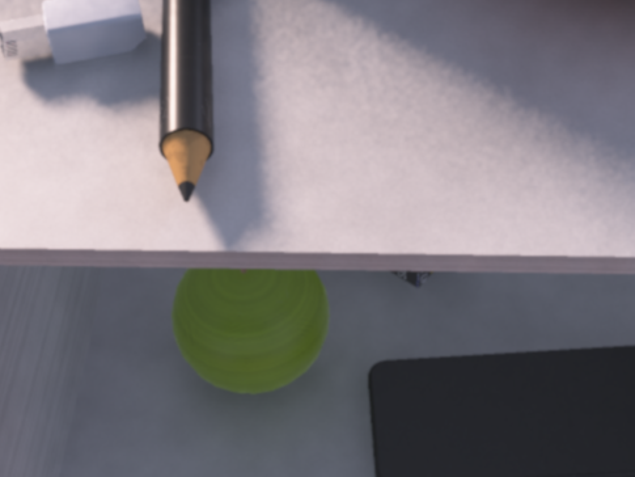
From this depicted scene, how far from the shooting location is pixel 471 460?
470 mm

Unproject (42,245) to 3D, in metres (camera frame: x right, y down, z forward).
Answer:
(-0.076, 0.002, 0.292)

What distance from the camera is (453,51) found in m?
0.336

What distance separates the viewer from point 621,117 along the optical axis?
314 millimetres

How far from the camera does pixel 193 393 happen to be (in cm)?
50.9

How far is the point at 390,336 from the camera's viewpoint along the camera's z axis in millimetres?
525

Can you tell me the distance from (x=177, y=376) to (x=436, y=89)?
0.247m

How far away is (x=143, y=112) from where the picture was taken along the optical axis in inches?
12.77

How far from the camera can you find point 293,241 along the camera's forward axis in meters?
0.289

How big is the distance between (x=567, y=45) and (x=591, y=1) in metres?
0.024

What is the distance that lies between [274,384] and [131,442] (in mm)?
76

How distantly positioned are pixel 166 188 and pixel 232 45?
0.064 meters

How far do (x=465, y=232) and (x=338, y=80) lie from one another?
0.072 m

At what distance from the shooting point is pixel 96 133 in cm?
31.9

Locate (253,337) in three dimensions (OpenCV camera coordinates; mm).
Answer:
(-28, 44, 460)

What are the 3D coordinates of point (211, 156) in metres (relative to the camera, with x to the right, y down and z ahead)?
(-0.032, -0.024, 0.311)

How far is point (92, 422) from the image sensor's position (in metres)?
0.502
